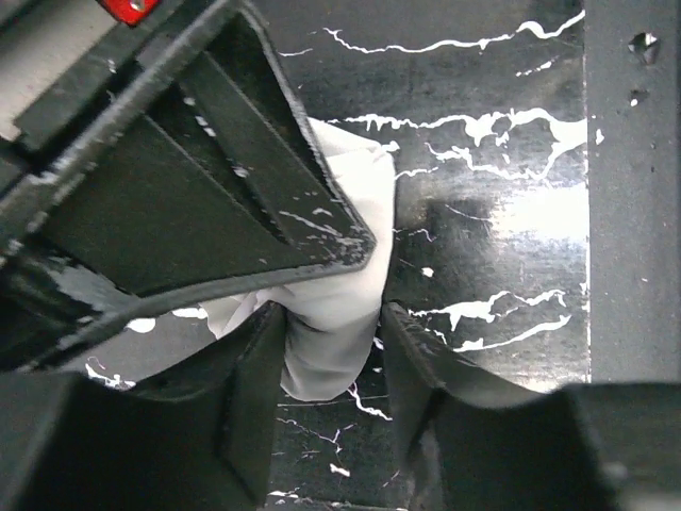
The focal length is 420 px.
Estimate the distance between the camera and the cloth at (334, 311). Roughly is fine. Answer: 134 millimetres
